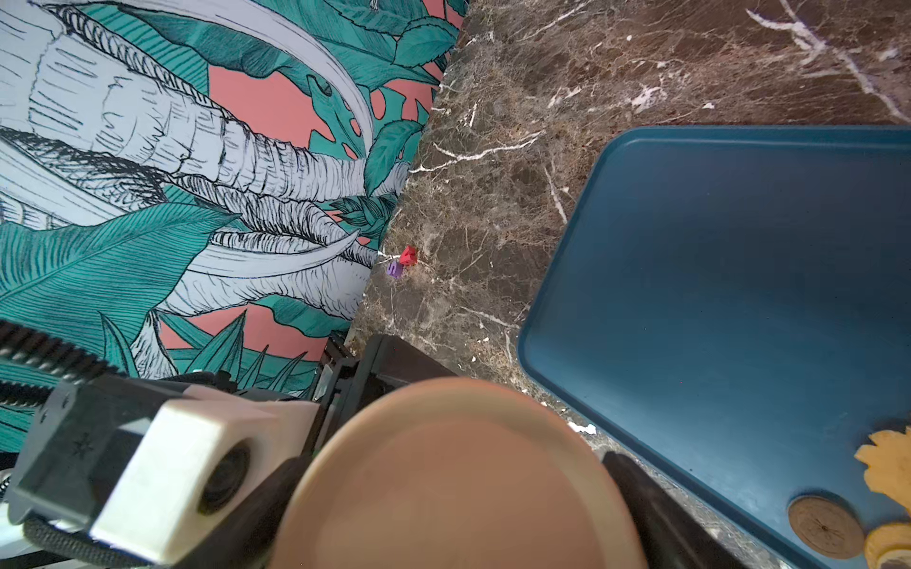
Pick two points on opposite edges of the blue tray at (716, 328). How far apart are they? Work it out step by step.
True size ≈ 30.0 cm
Edge pixels: (714, 127), (714, 508)
Size in pixels = 508 − 127 = 381 px
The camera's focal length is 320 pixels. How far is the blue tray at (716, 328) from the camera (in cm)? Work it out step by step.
Distance from the camera = focal length × true size / size in pixels = 320 × 30.0 / 381 = 25.2 cm
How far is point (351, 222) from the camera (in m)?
0.64
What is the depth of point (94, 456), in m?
0.08
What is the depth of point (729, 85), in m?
0.30
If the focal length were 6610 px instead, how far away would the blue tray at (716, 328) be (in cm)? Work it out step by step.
Distance from the camera = focal length × true size / size in pixels = 6610 × 30.0 / 381 = 520.5 cm
